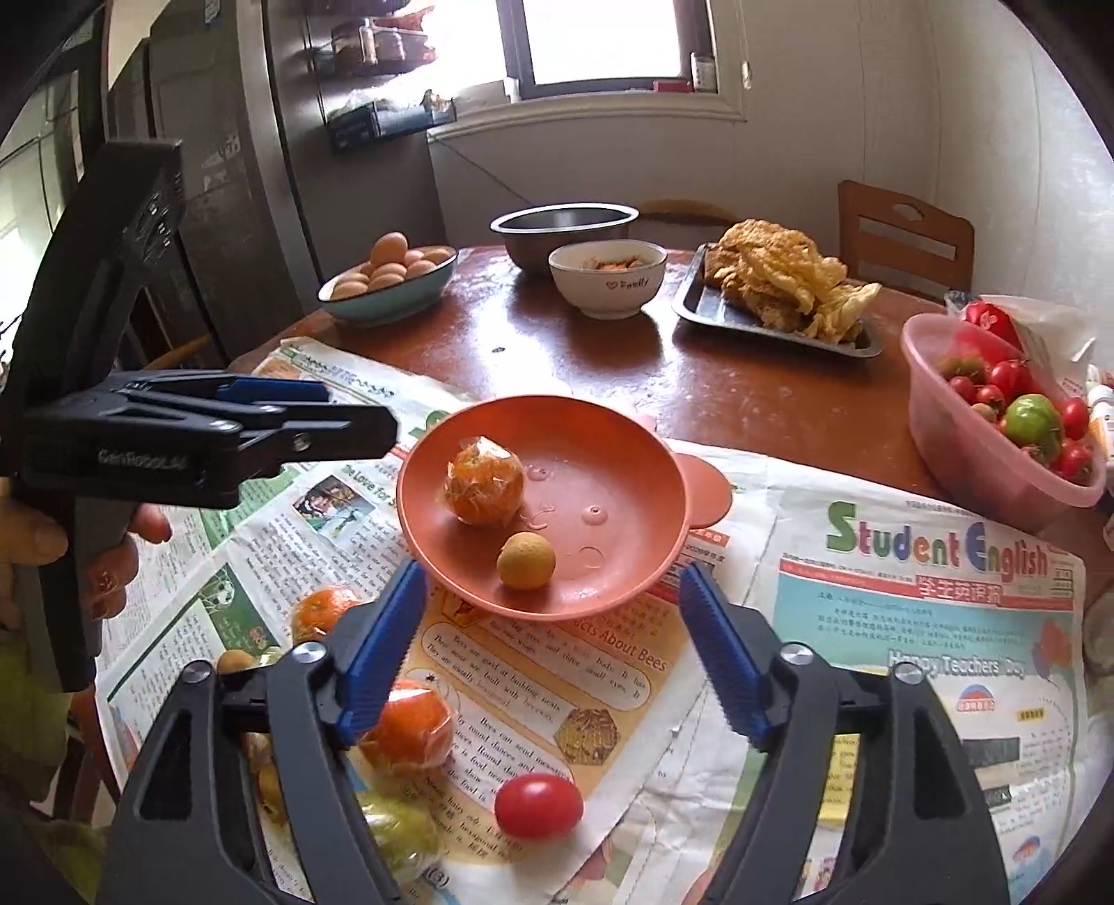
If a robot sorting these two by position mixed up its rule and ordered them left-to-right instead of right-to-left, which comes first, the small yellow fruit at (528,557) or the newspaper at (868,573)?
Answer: the small yellow fruit
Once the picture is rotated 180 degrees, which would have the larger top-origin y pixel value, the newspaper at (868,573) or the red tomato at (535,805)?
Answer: the newspaper
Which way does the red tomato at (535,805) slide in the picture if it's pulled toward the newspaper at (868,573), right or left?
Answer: right
